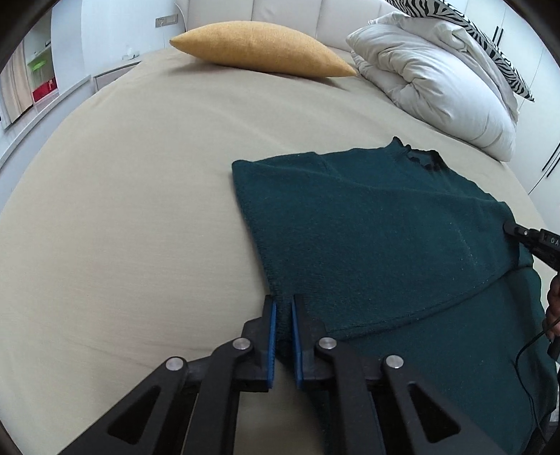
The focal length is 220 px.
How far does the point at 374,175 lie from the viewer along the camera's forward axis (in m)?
0.21

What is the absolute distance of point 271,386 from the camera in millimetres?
62

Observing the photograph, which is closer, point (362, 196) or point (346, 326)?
point (346, 326)

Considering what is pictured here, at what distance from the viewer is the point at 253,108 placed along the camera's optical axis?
270 millimetres

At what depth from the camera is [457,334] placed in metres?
0.12

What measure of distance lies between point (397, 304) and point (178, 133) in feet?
0.87

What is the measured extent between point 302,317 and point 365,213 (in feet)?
0.36

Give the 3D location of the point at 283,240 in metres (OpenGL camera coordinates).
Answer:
(0.002, -0.009, -0.141)

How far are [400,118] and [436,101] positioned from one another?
0.428 ft

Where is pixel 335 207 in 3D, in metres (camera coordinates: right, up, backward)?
(0.043, 0.016, -0.166)

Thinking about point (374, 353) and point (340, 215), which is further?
point (340, 215)

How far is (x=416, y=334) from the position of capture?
0.373 feet

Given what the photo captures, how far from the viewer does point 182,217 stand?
14.7cm

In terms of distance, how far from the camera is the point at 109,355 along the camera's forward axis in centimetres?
8.2

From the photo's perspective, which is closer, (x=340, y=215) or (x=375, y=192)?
(x=340, y=215)

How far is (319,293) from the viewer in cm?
12.3

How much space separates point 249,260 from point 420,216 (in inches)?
6.46

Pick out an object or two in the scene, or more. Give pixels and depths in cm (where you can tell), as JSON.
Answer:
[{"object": "bed", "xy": [119, 210], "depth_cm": 14.2}, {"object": "white duvet", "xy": [442, 81]}, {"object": "zebra-print cushion", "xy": [460, 21]}, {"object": "dark green knit sweater", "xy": [381, 224], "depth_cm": 16.4}, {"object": "yellow pillow", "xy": [262, 48]}]
